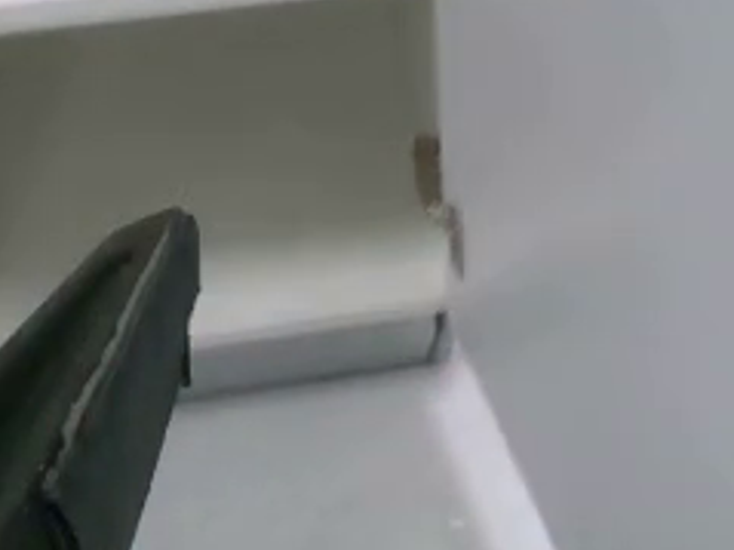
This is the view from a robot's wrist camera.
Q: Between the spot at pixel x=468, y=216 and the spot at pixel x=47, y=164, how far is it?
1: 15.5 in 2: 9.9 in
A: 1: 15.5 in
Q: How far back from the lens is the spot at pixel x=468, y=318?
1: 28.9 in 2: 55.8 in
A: 1: 28.9 in
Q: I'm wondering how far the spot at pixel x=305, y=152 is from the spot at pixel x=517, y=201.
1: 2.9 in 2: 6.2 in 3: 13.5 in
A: 3: 13.5 in
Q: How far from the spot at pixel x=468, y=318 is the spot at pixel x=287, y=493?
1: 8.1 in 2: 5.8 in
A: 1: 8.1 in
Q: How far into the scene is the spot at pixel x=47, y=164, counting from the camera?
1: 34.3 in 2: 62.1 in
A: 1: 34.3 in
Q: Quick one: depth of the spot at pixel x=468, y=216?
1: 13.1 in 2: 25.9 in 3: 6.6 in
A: 2: 25.9 in
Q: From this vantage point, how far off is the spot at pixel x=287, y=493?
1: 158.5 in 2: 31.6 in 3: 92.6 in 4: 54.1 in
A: 2: 31.6 in
